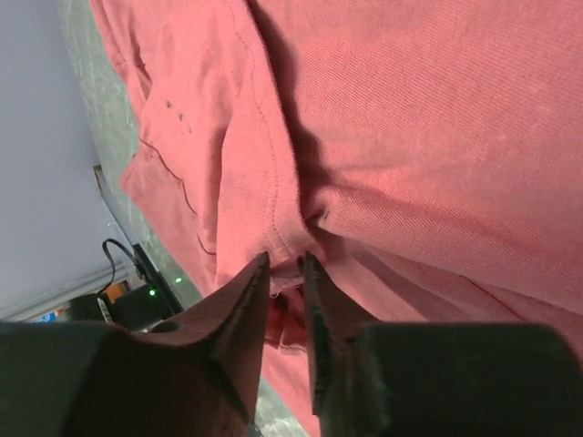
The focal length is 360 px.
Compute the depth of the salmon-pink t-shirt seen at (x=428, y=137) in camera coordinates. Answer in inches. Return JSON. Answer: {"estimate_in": 3.7}
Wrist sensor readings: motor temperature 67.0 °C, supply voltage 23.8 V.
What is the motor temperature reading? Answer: 67.0 °C
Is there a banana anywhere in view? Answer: No, there isn't.
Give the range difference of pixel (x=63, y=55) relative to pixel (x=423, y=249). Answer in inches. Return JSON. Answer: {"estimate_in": 16.4}
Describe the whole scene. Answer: A rumpled pinkish-red piece of fabric with stitched seams lies across a pale surface and fills much of the view. Two dark gripper fingers reach up from the bottom and meet at a fold in the fabric. At the left there is a black device with a cable, beside a blurry greyish area.
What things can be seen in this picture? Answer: A rumpled salmon-pink garment, a pale surface, two dark gripper fingers, and a black device with a cable at the left.
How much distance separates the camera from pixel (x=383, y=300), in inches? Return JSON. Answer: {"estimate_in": 5.5}
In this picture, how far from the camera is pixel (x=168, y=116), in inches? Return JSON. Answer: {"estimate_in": 9.6}
